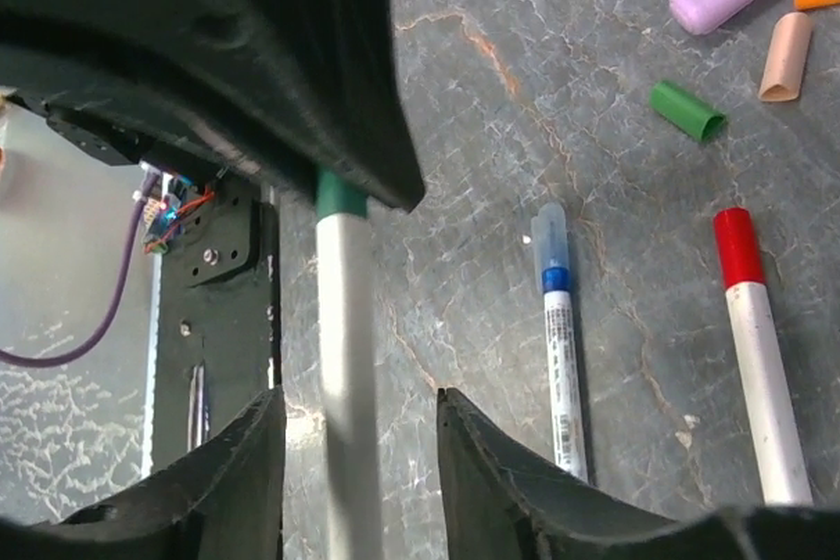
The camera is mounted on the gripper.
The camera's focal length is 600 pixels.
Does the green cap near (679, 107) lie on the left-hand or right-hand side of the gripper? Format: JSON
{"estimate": "right"}
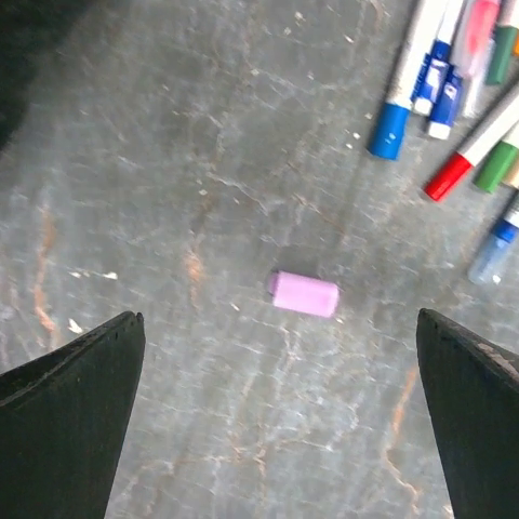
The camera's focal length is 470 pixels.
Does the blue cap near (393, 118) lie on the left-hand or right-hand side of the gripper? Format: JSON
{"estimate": "right"}
